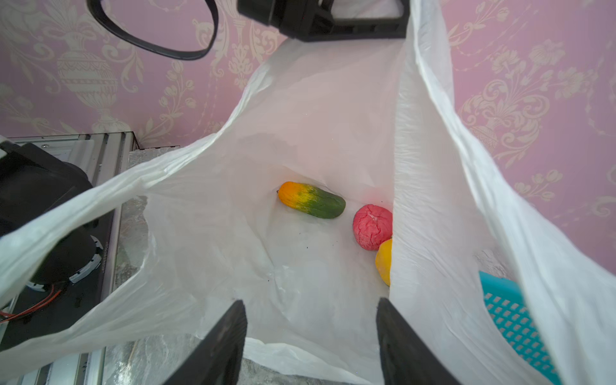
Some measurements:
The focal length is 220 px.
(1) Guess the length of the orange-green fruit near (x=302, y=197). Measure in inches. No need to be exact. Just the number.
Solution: 5
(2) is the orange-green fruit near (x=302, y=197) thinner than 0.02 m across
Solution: nope
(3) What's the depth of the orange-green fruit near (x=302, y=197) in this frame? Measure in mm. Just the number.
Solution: 388
